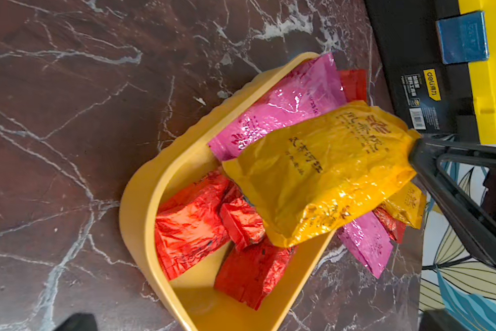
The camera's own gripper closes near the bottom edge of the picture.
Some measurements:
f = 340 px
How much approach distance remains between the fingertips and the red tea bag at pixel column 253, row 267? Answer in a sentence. Along the gripper's pointing direction, the red tea bag at pixel column 253, row 267 lies ahead of the fingertips by 15.1 centimetres.
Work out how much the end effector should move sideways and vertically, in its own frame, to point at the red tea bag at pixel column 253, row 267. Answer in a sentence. In the tool frame, pointing the fingers straight at the red tea bag at pixel column 253, row 267 calls for a shift of 0.3 centimetres left and 14.2 centimetres down.
